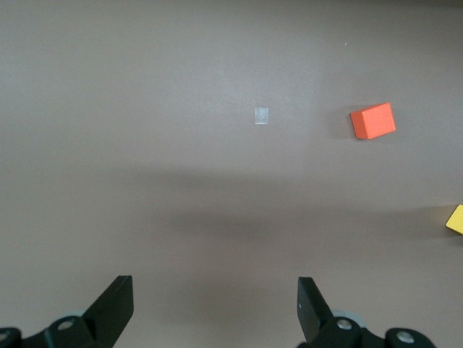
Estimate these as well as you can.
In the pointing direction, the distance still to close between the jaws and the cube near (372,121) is 31.8 centimeters.
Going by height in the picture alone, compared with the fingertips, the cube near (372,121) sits higher.
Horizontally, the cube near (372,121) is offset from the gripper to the right.
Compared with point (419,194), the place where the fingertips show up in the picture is lower.
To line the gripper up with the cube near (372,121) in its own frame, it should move 24.3 centimeters right and 12.9 centimeters up.
